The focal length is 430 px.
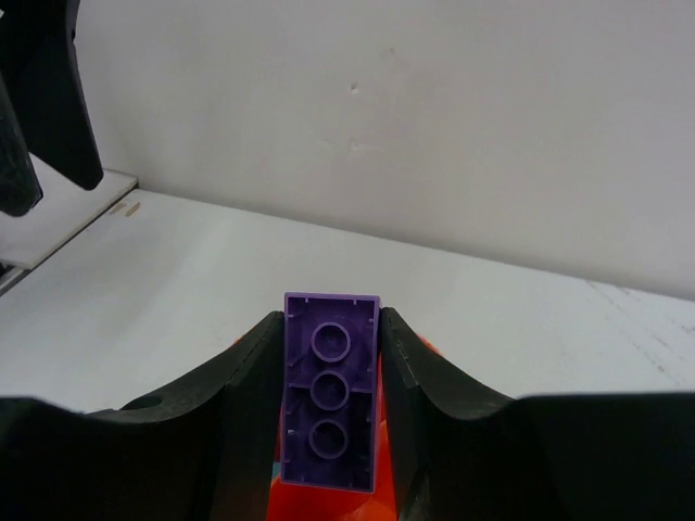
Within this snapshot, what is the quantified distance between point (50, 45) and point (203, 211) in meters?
0.312

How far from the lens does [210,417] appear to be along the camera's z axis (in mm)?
67

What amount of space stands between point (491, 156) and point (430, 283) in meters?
0.147

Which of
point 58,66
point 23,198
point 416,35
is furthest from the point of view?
point 416,35

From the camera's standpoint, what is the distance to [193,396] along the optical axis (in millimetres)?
76

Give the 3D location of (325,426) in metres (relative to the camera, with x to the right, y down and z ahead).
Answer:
(-0.008, 0.052, 0.138)

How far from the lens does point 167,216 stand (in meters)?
0.512

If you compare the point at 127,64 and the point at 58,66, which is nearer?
the point at 58,66

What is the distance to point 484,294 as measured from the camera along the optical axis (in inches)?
17.84

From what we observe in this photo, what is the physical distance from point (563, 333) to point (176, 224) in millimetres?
437

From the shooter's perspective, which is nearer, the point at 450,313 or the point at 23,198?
the point at 23,198

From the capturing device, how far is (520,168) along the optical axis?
0.444 metres

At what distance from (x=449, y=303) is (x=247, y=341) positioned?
0.351m

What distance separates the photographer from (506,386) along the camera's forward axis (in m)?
0.363

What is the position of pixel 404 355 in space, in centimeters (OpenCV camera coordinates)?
(1.3, 2.1, 10.0)

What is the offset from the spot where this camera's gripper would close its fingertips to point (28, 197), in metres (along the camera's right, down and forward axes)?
(-0.109, -0.043, 0.002)

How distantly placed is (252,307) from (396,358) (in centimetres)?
32.8

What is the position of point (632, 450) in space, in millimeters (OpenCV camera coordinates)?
(21, 14, 31)

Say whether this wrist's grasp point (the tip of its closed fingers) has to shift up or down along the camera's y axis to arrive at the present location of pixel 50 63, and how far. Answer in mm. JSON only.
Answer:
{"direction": "up", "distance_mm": 124}

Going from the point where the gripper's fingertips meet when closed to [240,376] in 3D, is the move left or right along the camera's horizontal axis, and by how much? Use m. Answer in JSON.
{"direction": "left", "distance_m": 0.017}

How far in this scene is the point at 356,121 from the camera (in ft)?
1.484

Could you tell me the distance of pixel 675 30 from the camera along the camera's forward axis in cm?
34.6

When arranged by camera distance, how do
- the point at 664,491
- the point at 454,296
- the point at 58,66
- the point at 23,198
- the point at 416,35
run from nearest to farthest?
1. the point at 664,491
2. the point at 23,198
3. the point at 58,66
4. the point at 416,35
5. the point at 454,296

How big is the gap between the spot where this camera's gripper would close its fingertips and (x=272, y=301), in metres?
0.279

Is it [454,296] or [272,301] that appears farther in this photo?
[454,296]

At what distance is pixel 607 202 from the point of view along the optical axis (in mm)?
446

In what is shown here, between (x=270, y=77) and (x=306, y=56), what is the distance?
4.6cm
